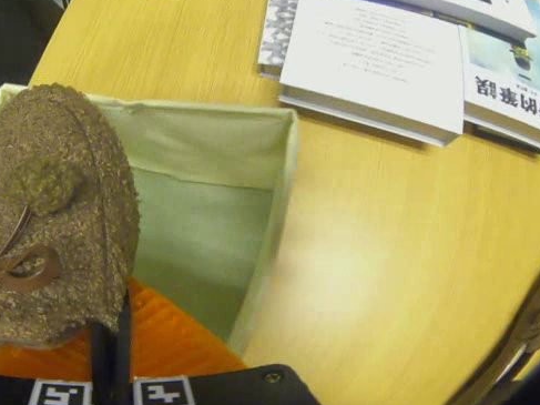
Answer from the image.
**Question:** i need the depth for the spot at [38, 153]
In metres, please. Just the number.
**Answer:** 0.11

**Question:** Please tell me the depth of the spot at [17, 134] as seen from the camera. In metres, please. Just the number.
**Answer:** 0.11

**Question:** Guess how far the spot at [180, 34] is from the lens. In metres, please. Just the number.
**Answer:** 0.38

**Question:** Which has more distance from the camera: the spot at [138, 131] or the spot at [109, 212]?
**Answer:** spot at [138, 131]

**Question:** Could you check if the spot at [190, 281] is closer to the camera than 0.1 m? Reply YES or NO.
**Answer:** NO

